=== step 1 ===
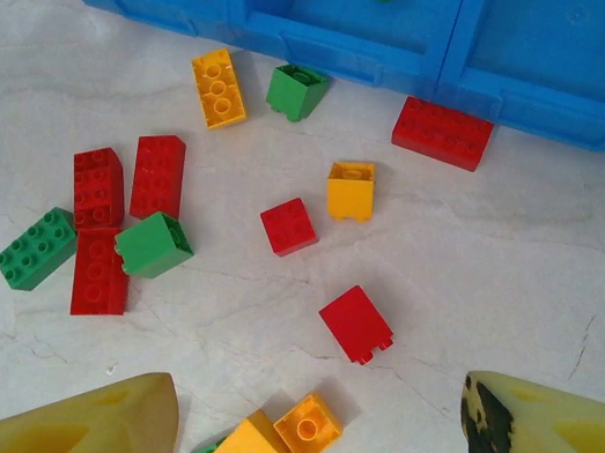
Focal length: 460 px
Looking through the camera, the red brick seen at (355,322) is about 286 millimeters away.
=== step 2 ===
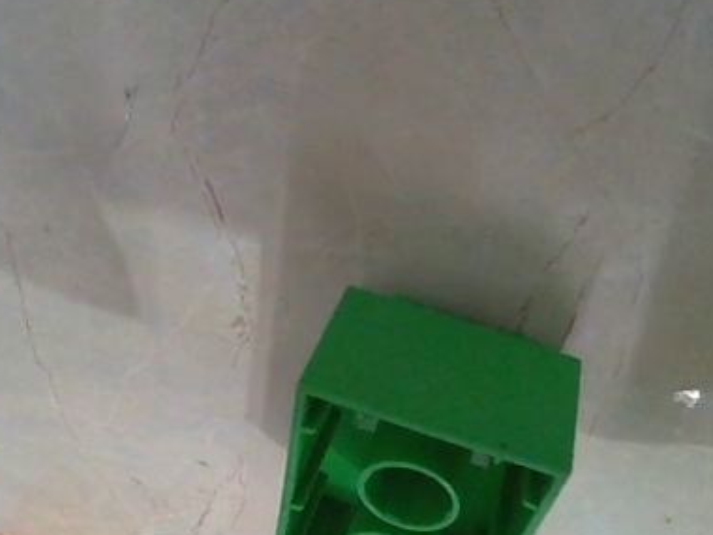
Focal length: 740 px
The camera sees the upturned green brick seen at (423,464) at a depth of 87 millimeters.
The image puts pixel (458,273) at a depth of 96 millimeters.
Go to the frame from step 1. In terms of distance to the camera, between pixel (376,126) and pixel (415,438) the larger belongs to pixel (376,126).
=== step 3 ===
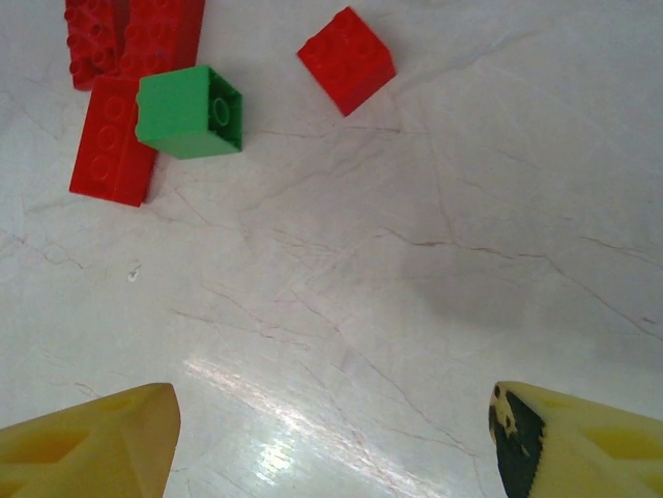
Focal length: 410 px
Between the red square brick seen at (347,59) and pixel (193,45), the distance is 96 millimeters.
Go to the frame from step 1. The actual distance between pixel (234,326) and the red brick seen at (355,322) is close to 94 millimeters.
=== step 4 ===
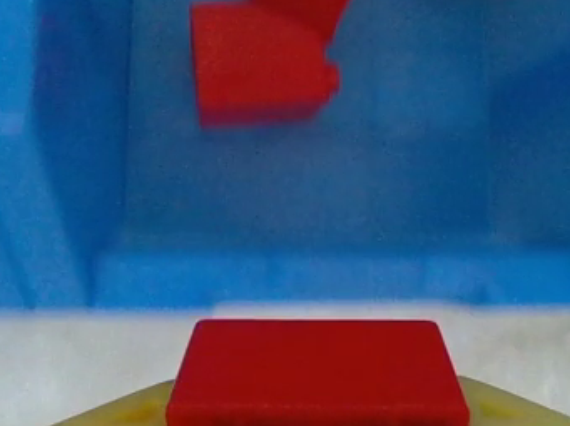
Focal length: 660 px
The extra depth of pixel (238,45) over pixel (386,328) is 112 millimeters.
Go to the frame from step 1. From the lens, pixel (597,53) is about 326 millimeters away.
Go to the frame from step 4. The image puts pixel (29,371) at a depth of 211 millimeters.
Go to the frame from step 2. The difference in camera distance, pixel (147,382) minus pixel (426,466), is 41 millimeters.
